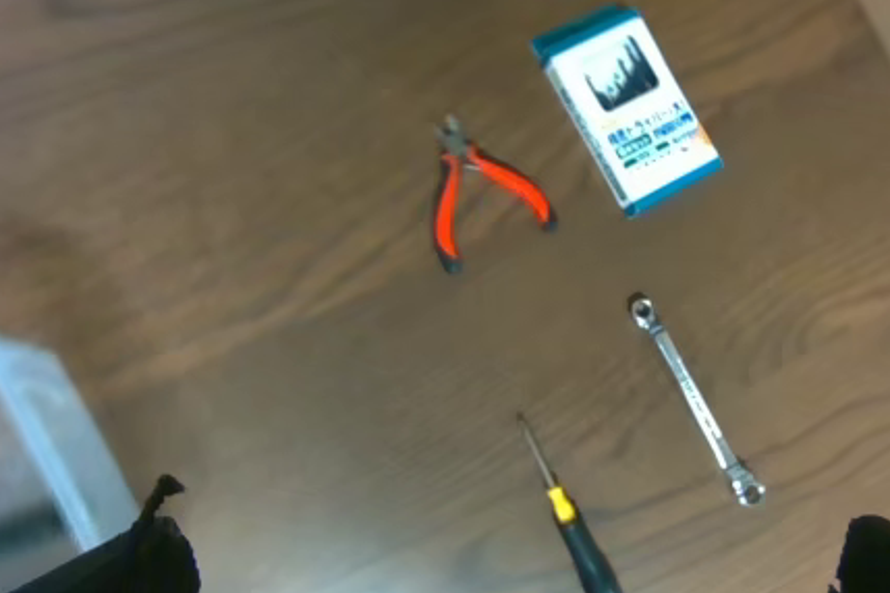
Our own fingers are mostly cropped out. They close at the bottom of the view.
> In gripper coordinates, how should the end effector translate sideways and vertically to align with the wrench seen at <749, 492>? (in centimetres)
The gripper should go 16.7 cm right and 23.2 cm down.
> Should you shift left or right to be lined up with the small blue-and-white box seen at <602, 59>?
Confirmed: right.
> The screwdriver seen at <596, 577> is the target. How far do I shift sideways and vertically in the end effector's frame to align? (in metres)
Shift 0.055 m right and 0.263 m down.
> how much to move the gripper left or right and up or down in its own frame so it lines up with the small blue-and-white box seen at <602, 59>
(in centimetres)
You'd move 6.2 cm right and 4.6 cm up.
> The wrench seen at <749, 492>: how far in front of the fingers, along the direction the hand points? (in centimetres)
31.3 cm in the pointing direction.
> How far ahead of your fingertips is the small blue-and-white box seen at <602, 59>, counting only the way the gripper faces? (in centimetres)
43.8 cm ahead.
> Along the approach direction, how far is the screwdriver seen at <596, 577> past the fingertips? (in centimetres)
About 26.3 cm along the axis.
